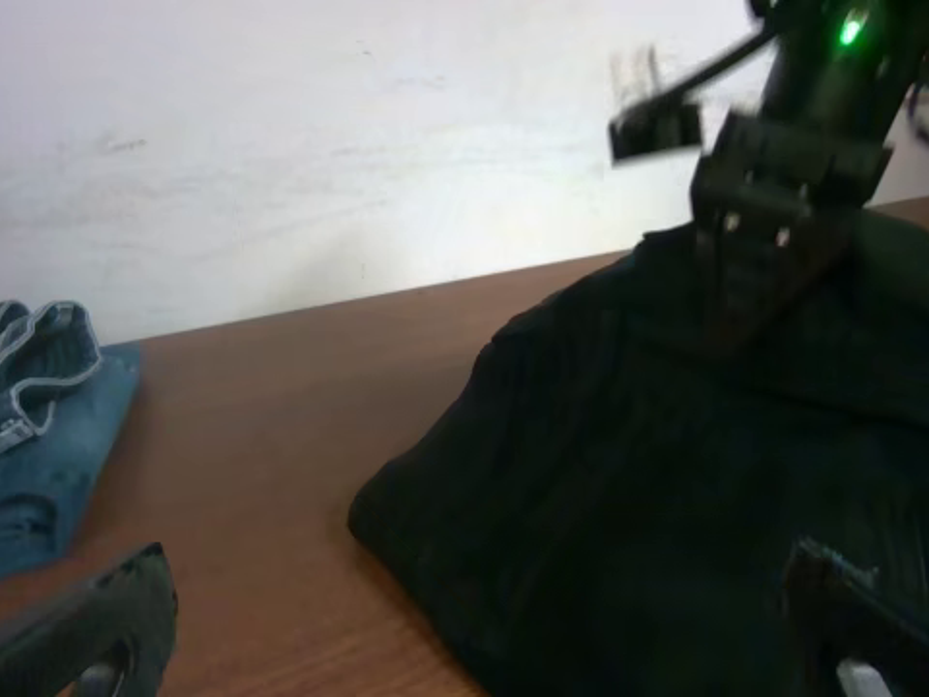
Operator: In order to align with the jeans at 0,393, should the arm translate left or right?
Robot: left
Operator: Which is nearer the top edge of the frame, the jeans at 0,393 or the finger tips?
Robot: the jeans at 0,393
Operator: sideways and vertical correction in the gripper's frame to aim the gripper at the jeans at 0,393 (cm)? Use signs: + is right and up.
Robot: [-26.9, -10.3]
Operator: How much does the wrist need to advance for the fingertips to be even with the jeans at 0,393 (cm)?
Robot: 23.0
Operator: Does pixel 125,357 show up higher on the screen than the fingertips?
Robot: yes
